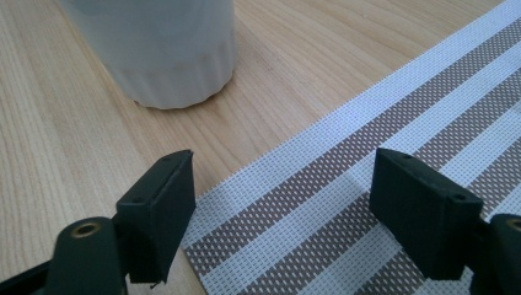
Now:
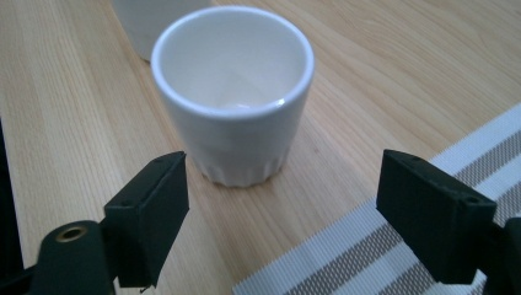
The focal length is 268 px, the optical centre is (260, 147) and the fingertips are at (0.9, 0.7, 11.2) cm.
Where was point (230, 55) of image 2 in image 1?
out of view
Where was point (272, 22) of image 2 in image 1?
out of view
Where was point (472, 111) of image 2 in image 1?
[448, 16]
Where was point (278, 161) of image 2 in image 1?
[215, 70]
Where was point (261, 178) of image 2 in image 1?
[200, 97]
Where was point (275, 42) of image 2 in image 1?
out of view
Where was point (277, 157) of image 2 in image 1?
[209, 56]
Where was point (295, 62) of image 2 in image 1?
out of view
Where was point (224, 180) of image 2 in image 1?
[156, 101]
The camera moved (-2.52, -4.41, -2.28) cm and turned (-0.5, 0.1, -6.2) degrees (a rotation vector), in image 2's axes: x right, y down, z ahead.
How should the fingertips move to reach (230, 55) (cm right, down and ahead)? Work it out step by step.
In image 1: out of view, so can't triangulate
Estimated depth ≈ 13.8 cm
Right of the camera = (x − centre x) × depth ÷ focal length = (230 − 260) × 13.8 ÷ 268 = -1.5 cm
Down from the camera = (y − centre y) × depth ÷ focal length = (55 − 147) × 13.8 ÷ 268 = -4.7 cm
Offset = (right, down, depth) − fingertips = (-1.5, -4.7, 13.8) − (0.9, 0.7, 11.2) = (-2.4, -5.4, 2.6) cm
Would closing now pinch that exact spot? no
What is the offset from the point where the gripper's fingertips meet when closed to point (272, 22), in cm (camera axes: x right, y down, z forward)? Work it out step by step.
In image 1: out of view, so can't triangulate
Estimated depth ≈ 12.0 cm
Right of the camera = (x − centre x) × depth ÷ focal length = (272 − 260) × 12.0 ÷ 268 = 0.5 cm
Down from the camera = (y − centre y) × depth ÷ focal length = (22 − 147) × 12.0 ÷ 268 = -5.6 cm
Offset = (right, down, depth) − fingertips = (0.5, -5.6, 12.0) − (0.9, 0.7, 11.2) = (-0.4, -6.3, 0.8) cm
Would closing now pinch that exact spot? no
